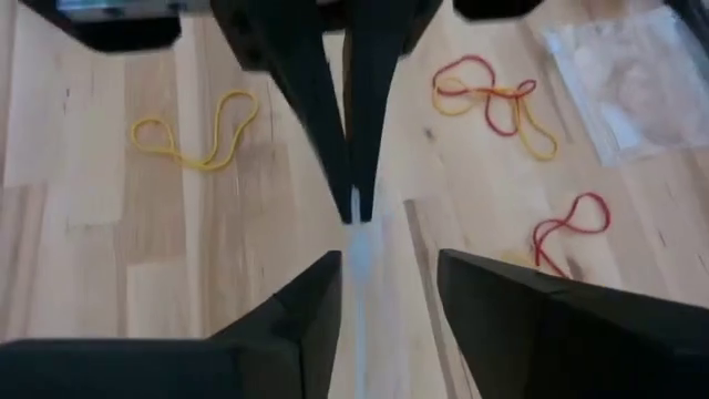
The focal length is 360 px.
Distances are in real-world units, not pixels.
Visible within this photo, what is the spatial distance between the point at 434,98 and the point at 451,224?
12.3cm

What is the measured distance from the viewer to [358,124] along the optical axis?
114 mm

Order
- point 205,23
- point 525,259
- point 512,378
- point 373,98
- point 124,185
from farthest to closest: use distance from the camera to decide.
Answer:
point 205,23 → point 525,259 → point 124,185 → point 373,98 → point 512,378

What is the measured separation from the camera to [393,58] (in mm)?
112

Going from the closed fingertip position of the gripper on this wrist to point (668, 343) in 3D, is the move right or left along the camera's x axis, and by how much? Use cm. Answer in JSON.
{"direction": "right", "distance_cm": 2.7}

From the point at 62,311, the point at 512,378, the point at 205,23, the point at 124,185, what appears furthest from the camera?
the point at 205,23

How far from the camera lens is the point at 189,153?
299mm

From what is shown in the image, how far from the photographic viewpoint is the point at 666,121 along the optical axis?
0.363 meters

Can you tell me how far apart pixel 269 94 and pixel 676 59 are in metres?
0.433

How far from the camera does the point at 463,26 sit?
0.371 metres

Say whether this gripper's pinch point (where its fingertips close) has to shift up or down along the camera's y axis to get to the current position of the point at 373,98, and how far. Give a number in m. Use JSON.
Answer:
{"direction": "up", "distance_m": 0.051}

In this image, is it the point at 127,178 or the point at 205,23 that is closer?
the point at 127,178

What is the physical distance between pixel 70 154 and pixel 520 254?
38.2 centimetres

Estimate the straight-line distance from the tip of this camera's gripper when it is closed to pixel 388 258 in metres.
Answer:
0.187

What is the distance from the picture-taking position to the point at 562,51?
376 mm

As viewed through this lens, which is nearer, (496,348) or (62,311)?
(496,348)

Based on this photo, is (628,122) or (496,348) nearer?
(496,348)

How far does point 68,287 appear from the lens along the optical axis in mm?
260

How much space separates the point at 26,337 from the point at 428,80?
1.249 feet

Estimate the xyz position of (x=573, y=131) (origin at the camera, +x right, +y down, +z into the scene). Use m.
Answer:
(0.213, -0.069, 0.349)

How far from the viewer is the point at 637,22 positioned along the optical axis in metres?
0.398

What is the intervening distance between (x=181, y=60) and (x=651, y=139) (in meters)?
0.460

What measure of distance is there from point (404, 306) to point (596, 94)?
294 mm

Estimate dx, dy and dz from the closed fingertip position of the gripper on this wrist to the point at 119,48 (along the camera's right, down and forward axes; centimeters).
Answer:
(-10.4, -7.9, 3.2)

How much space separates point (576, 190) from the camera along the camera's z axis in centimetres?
33.1

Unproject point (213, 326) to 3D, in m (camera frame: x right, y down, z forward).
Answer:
(-0.105, 0.092, 0.264)

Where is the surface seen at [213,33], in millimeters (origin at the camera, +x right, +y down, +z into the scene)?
(-134, -158, 335)
